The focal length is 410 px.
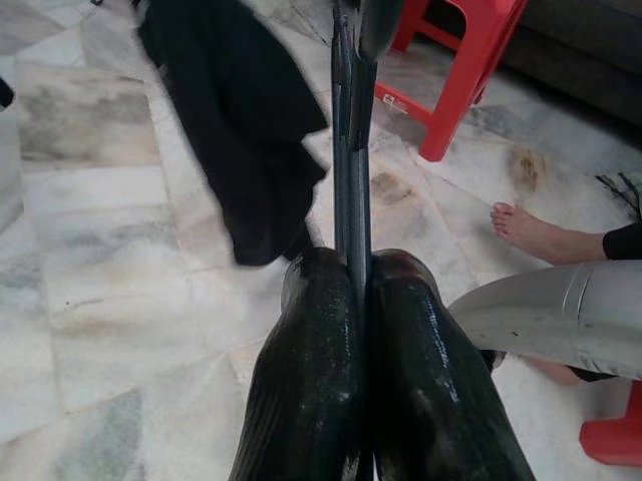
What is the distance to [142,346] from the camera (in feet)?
2.610

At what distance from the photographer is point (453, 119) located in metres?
1.025

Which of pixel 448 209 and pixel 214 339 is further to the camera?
pixel 448 209

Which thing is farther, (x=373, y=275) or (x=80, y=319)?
(x=80, y=319)

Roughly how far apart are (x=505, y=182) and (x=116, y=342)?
1034mm

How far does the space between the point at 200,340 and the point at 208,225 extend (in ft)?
0.842

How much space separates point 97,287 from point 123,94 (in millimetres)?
528

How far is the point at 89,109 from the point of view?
1.018 m

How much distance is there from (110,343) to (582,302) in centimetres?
78.7

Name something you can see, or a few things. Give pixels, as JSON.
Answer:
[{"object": "hanger", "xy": [348, 150]}]

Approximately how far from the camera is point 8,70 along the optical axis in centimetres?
104.5

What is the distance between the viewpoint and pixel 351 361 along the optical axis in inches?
2.52

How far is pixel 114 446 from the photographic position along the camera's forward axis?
720mm

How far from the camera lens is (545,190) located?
114.2cm

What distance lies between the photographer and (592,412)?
914 mm

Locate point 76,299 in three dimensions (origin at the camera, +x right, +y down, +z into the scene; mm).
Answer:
(-499, 119, 813)

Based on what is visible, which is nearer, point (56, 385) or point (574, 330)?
point (574, 330)

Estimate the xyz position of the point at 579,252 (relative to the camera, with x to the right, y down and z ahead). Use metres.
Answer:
(0.531, 0.026, 0.848)
